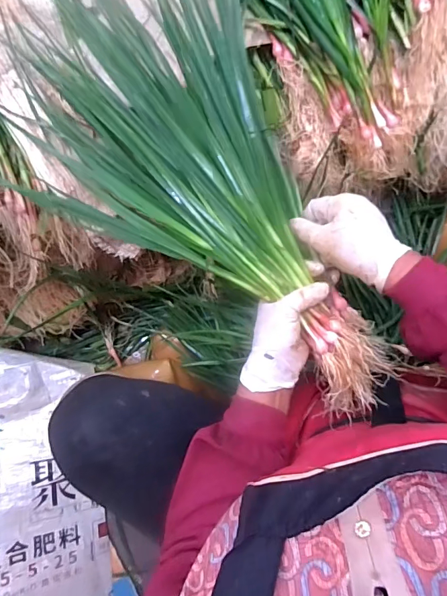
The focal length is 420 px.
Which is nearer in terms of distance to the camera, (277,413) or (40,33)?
(277,413)

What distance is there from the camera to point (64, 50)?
0.531 metres

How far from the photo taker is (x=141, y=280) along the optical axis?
29.27 inches

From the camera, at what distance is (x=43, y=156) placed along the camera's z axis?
0.549m

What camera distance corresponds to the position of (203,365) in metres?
0.704

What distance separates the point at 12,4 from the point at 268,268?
448mm

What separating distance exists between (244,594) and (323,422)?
0.825ft

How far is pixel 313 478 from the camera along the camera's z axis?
0.293 meters

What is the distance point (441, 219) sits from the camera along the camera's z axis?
74.6 cm

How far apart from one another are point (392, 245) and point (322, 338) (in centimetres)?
11.6

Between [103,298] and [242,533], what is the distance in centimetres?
52.1

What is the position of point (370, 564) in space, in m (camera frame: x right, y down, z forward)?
(0.081, 0.147, 0.226)

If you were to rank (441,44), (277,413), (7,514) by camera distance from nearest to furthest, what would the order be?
(277,413), (441,44), (7,514)

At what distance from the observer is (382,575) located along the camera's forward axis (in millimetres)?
217

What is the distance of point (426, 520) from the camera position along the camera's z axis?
227mm

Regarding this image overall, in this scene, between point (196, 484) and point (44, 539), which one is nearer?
point (196, 484)

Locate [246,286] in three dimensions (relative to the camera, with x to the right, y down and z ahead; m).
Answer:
(0.026, -0.013, 0.459)

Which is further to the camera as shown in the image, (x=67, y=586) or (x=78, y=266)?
(x=67, y=586)

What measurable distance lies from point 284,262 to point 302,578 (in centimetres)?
29.2

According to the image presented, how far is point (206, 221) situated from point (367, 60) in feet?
0.995

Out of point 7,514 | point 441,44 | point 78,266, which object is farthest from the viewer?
point 7,514

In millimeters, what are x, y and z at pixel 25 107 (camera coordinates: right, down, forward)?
(-249, -239, 547)

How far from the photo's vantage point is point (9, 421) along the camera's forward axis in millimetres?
777
